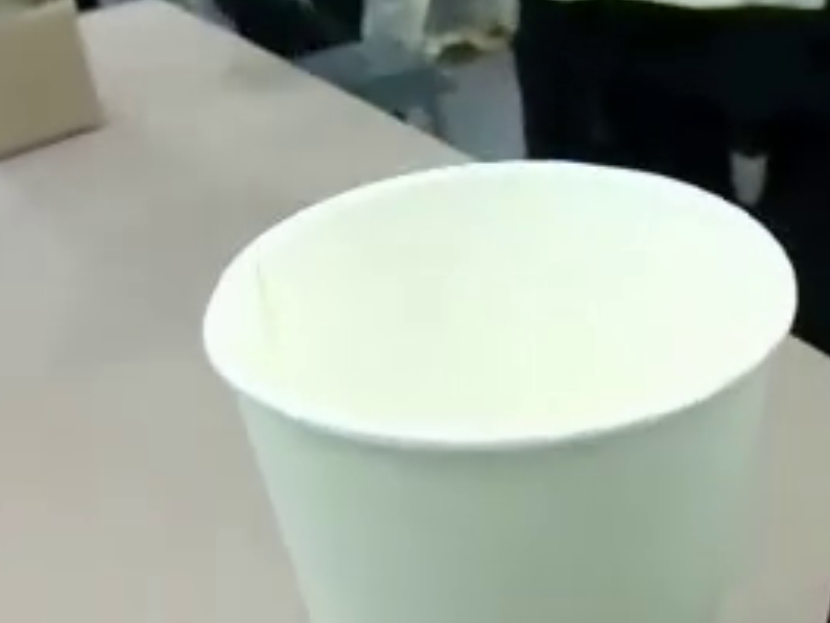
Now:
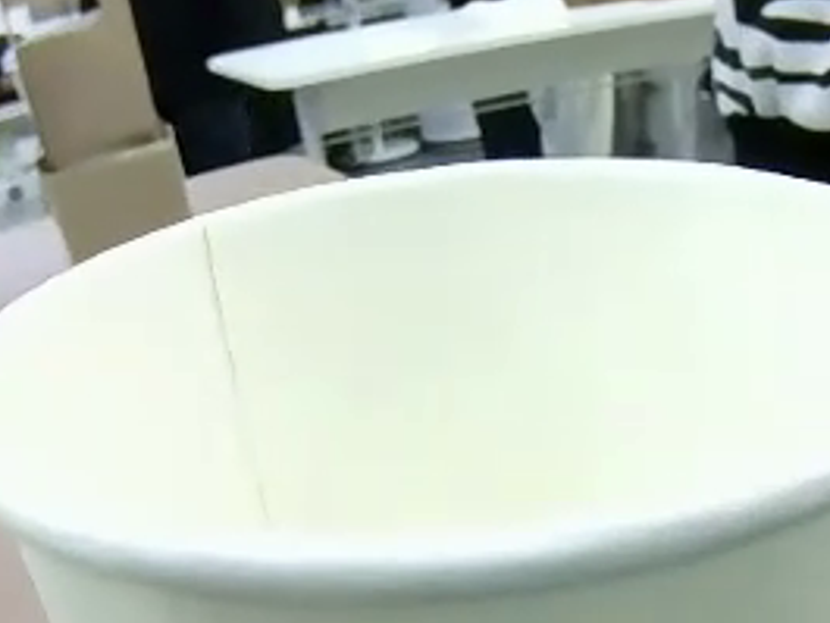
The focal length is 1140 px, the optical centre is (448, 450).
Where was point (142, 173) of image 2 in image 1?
[45, 31]
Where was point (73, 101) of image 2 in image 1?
out of view
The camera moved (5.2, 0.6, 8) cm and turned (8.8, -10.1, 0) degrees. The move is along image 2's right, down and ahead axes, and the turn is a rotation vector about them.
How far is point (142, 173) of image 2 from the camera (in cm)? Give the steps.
Match in image 1: (45, 31)
Lens distortion: too large to triangulate
Depth by eye ≈ 67.8 cm
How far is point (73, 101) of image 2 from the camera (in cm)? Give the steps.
Match in image 1: out of view, so can't triangulate
Depth by eye ≈ 72.3 cm
